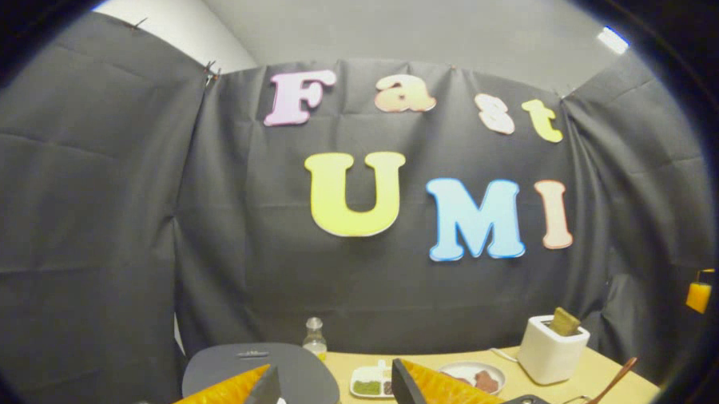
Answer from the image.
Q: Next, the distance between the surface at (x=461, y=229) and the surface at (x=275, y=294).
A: 27.8 inches.
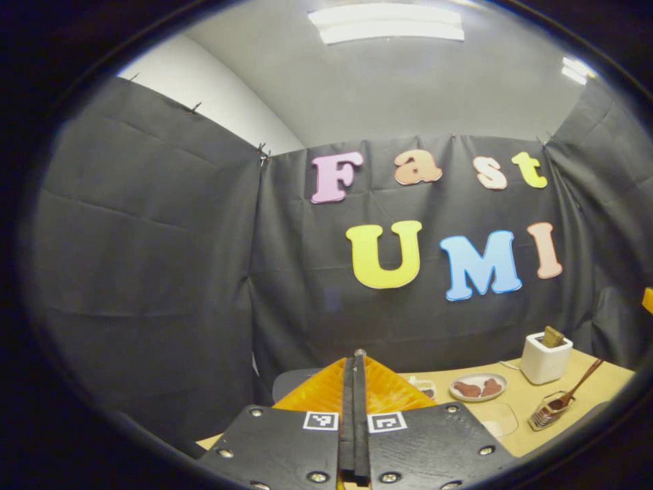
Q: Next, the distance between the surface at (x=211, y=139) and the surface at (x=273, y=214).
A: 26.0 inches.
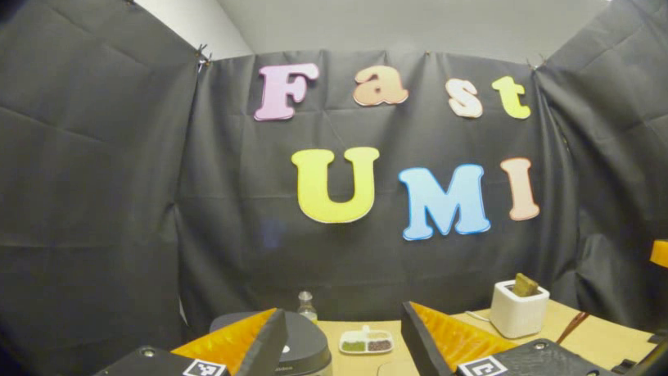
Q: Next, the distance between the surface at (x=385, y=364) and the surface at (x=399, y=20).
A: 126.0 inches.
